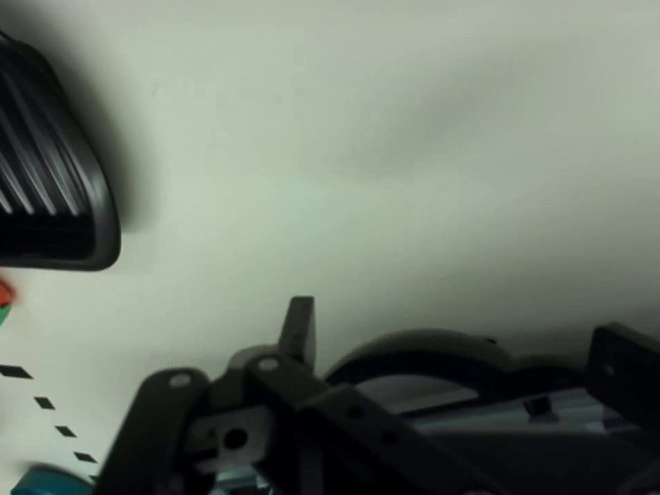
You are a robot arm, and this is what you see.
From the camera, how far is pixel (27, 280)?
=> I'd estimate 40.3 cm.
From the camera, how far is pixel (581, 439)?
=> I'd estimate 9.2 cm.
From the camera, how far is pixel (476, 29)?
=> I'd estimate 21.0 cm.
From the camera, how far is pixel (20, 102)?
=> I'd estimate 27.7 cm.
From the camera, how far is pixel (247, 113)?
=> I'd estimate 26.2 cm.
